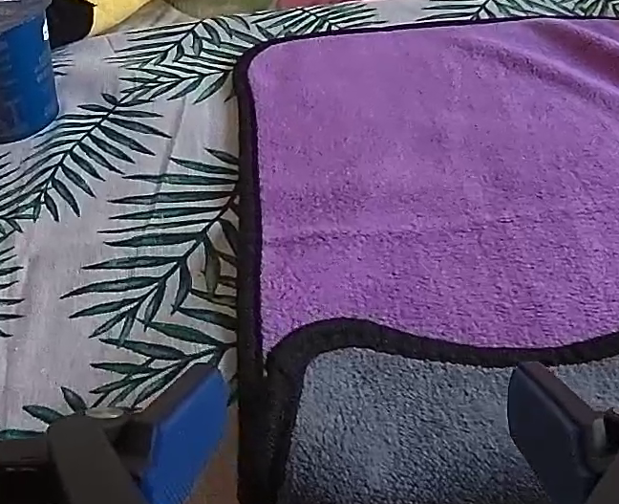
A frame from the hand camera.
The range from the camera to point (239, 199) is 12.0 inches.
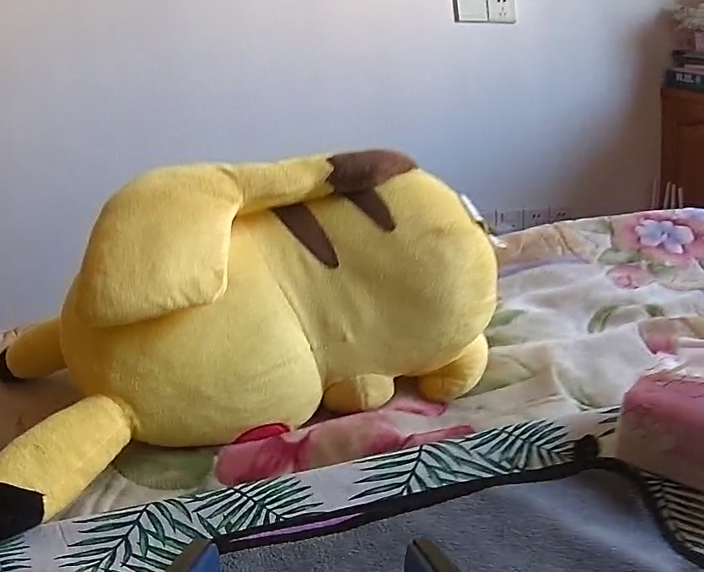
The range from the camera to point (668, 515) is 14.1 inches.
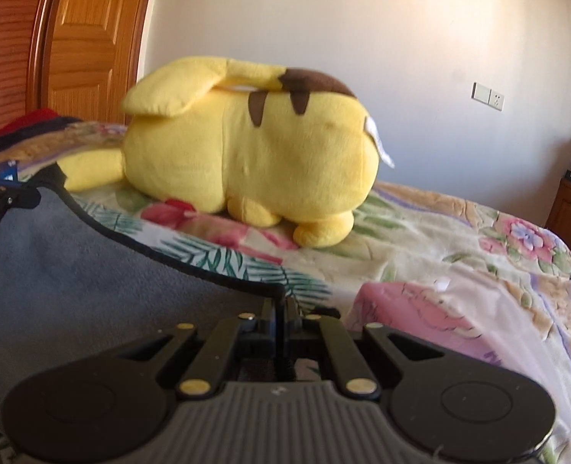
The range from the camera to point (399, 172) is 50.3 inches.
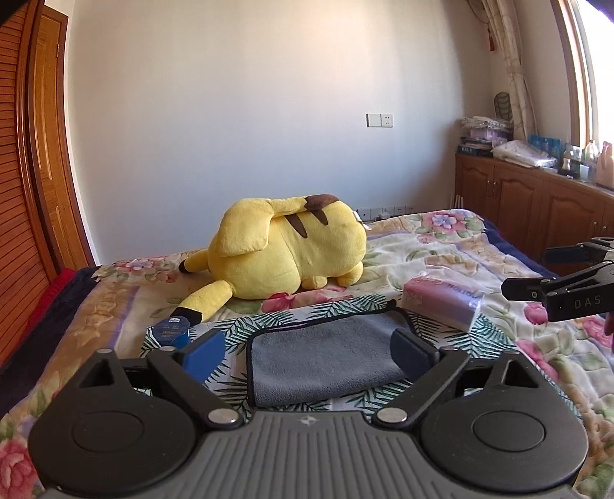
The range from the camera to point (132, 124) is 50.0 inches.
